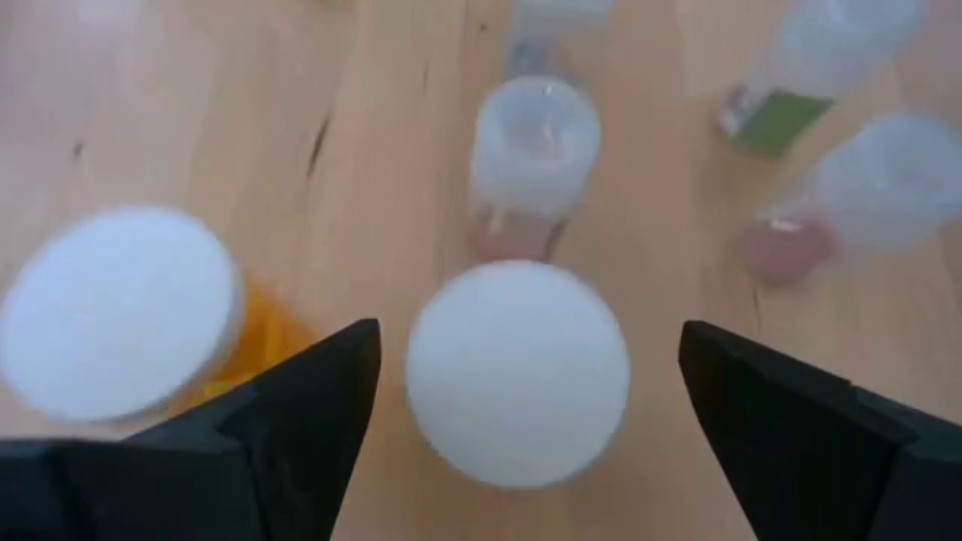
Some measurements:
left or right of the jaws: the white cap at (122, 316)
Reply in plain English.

To reach the white cap at (122, 316), the hand has to go left.

